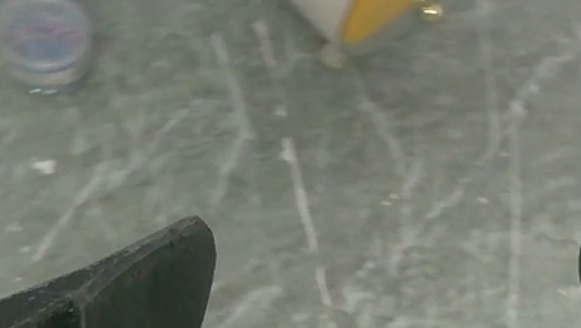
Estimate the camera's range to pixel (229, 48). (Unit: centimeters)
approx. 57.4 cm

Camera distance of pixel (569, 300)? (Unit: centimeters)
approx. 54.1 cm

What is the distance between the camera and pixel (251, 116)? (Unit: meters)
approx. 0.555 m

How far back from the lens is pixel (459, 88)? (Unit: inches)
approx. 23.7 in

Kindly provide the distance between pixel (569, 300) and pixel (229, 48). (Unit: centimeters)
approx. 37.5 cm

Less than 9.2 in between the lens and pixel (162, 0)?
no

